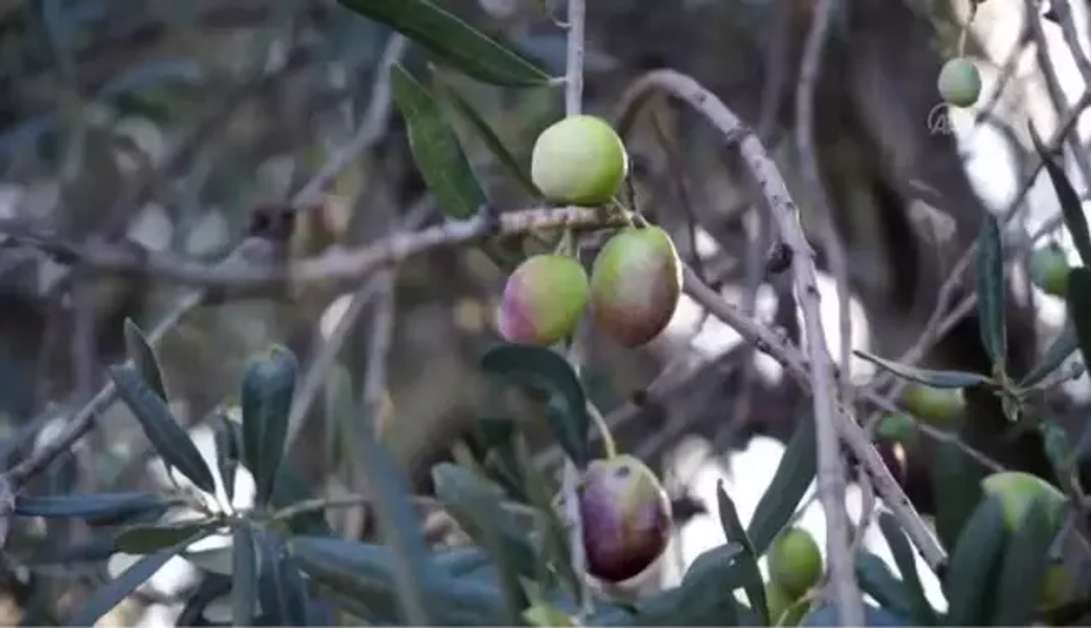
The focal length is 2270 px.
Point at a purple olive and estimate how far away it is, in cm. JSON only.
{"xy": [623, 517], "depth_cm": 39.4}
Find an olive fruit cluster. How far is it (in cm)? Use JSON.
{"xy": [617, 268], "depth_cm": 39.6}
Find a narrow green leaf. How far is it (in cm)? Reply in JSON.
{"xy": [445, 160], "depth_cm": 44.2}
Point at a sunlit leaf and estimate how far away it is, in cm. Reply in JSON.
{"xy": [159, 536], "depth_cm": 42.6}
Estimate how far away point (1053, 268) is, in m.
0.565
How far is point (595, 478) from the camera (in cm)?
40.0
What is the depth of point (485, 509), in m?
0.332
